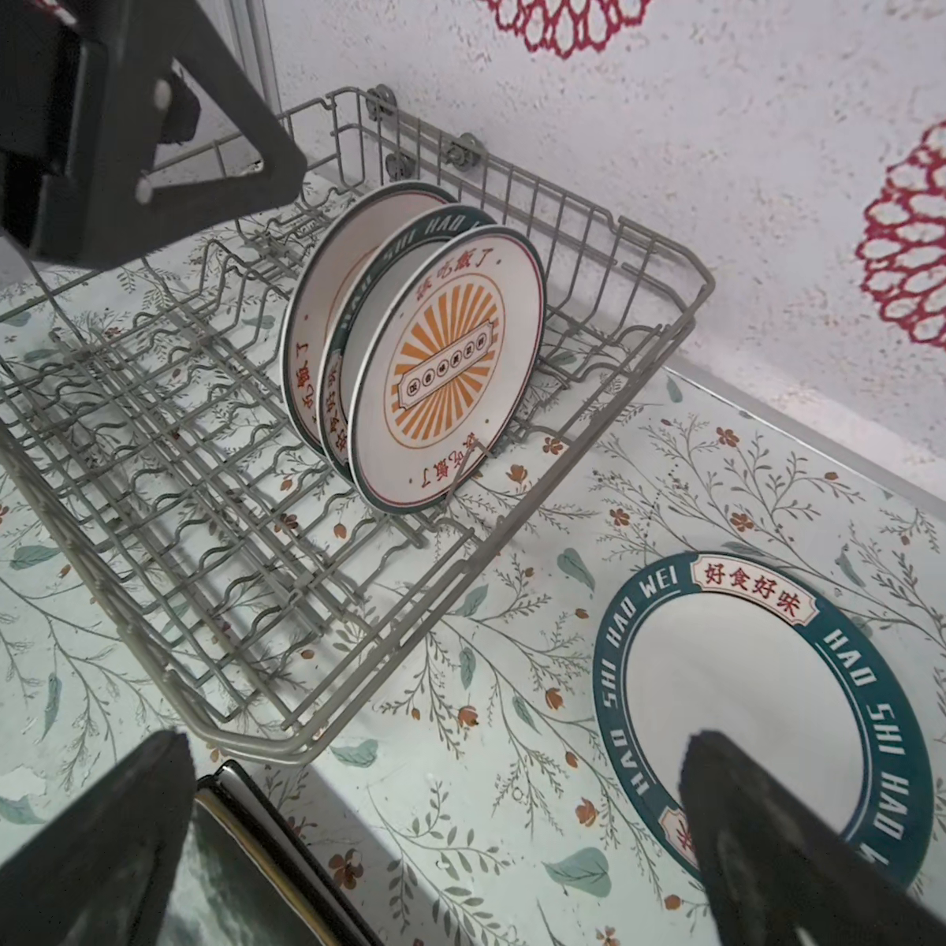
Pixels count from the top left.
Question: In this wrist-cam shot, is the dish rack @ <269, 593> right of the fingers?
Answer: No

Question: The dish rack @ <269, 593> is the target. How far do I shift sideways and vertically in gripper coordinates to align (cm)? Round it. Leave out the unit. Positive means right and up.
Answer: (-11, -14)

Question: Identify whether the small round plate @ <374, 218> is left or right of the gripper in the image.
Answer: left

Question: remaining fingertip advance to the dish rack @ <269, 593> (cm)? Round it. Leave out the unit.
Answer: 22

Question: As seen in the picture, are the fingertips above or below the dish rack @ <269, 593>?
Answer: Below

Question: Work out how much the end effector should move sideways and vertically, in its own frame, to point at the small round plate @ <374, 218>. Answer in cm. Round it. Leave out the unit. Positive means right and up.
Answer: (-3, 7)

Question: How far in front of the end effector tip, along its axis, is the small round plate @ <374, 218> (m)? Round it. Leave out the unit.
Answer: 0.26

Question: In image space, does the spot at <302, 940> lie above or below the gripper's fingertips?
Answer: Below

